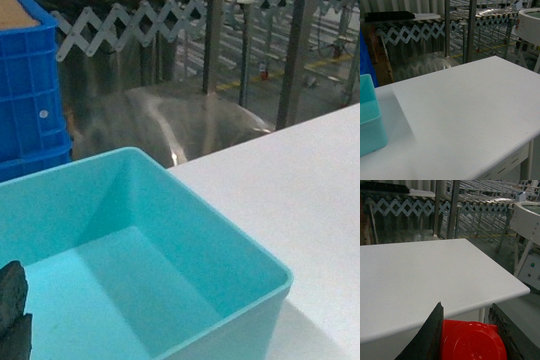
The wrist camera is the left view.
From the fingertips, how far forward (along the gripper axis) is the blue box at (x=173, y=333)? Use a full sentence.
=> Counting only the direction the gripper points, the blue box at (x=173, y=333) is ahead of the jaw tips by 180 mm.
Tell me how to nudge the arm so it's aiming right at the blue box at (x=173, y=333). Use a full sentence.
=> Before approaching the blue box at (x=173, y=333), the arm must first move 5 mm to the left and 246 mm down.
